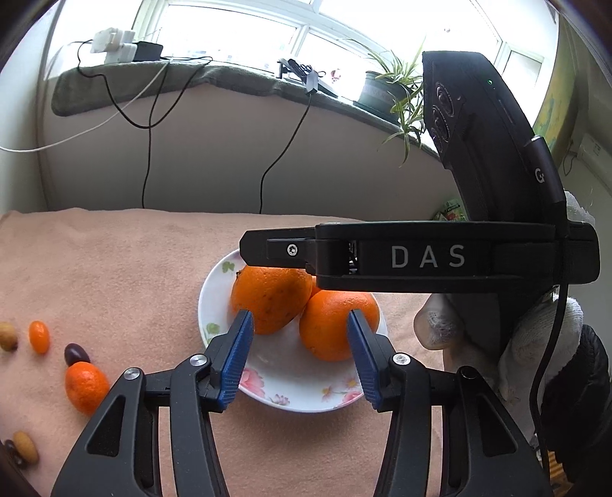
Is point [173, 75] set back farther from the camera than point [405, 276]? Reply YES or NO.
YES
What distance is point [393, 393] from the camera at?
around 6.5 centimeters
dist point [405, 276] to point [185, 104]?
around 40.3 centimeters
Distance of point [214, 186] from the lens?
around 41.5 centimeters
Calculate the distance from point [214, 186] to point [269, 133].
around 14.4 centimeters
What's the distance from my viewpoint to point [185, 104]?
around 28.9 centimeters
